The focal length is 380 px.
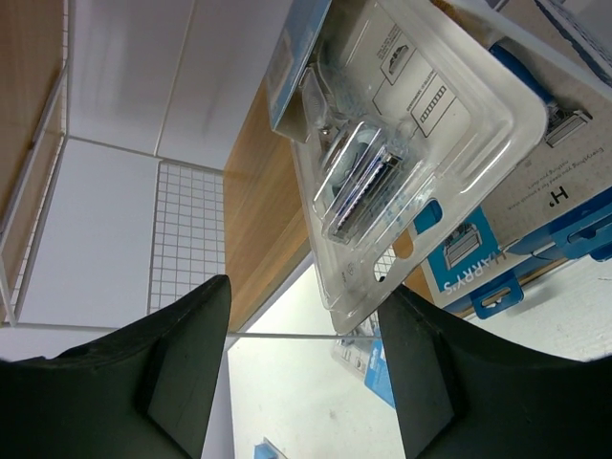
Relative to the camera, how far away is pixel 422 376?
0.090 m

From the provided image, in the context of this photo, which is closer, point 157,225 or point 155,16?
point 155,16

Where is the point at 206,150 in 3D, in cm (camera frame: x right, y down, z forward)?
(-10.8, -8.5, 41.4)

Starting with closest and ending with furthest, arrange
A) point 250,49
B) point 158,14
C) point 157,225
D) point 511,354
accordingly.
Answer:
1. point 511,354
2. point 158,14
3. point 250,49
4. point 157,225

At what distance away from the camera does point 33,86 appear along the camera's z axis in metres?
0.227

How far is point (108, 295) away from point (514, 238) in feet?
1.053

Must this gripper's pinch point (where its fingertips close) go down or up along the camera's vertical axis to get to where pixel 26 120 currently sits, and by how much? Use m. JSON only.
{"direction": "up", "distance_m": 0.083}

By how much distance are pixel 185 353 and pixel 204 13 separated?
28.8 cm

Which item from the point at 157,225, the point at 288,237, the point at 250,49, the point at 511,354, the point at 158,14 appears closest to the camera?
the point at 511,354

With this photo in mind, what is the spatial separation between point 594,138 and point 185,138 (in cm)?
35.1

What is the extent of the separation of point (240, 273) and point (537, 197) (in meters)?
0.236

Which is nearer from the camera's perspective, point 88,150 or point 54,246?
point 54,246

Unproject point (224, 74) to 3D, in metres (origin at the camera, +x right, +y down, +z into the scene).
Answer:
(-0.073, -0.141, 0.343)

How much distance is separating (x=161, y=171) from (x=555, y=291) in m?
0.396

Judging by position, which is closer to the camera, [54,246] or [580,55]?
[580,55]

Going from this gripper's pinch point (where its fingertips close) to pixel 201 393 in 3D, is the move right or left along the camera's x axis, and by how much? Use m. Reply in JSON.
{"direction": "left", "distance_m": 0.028}

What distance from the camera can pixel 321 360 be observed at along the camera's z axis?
0.639 metres

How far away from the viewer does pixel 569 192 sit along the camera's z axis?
9.86 inches

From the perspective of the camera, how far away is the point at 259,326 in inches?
35.07

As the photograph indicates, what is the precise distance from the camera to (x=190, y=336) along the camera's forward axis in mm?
101

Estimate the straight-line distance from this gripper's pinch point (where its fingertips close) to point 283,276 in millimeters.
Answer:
107

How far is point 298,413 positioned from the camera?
2.242 ft

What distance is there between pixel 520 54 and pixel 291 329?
602 mm

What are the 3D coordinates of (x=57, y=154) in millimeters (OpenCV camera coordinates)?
(-232, -70, 352)

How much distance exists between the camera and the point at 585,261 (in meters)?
0.310

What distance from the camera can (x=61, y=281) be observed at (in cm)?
29.2

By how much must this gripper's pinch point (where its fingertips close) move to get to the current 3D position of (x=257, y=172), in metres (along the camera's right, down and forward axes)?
(-0.036, -0.065, 0.167)
